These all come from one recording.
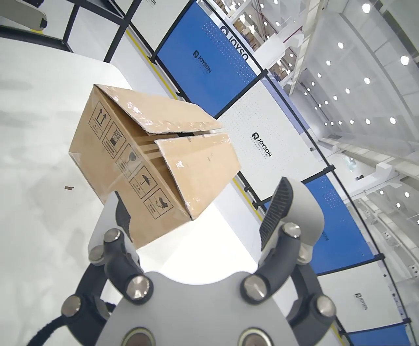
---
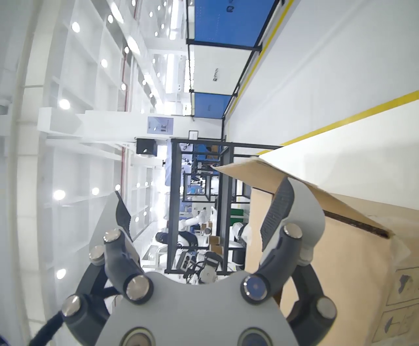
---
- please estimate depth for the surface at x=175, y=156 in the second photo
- About 0.93 metres
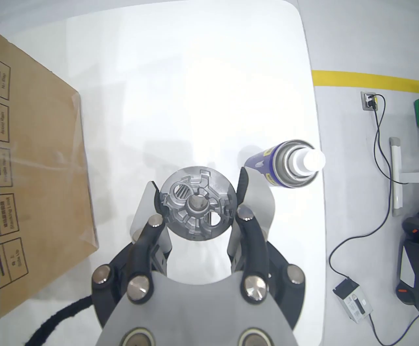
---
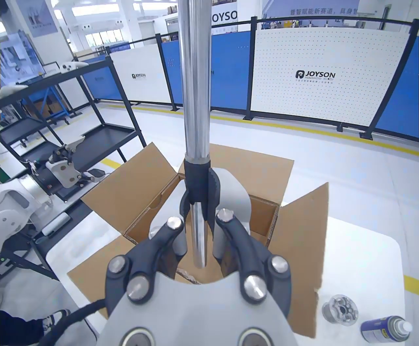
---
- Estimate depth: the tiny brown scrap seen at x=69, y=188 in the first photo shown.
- About 0.28 metres
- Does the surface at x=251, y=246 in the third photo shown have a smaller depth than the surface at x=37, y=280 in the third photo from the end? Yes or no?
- Yes
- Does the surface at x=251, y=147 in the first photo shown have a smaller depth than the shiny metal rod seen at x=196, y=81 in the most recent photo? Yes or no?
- No
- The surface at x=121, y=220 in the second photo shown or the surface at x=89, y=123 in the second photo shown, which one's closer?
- The surface at x=121, y=220 in the second photo shown
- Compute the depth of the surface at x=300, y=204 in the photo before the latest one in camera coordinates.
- About 0.24 metres
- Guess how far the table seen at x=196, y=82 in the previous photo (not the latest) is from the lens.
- About 0.23 metres
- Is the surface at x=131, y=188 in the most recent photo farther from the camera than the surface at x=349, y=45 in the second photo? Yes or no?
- No
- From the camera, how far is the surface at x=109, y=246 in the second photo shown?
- About 0.08 metres
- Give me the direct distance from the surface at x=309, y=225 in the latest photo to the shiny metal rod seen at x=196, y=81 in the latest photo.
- About 0.27 metres
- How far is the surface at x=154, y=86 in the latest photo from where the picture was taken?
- About 2.92 metres
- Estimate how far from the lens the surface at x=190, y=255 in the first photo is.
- About 0.39 metres
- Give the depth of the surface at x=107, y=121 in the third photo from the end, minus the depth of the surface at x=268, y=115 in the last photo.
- 1.58 metres
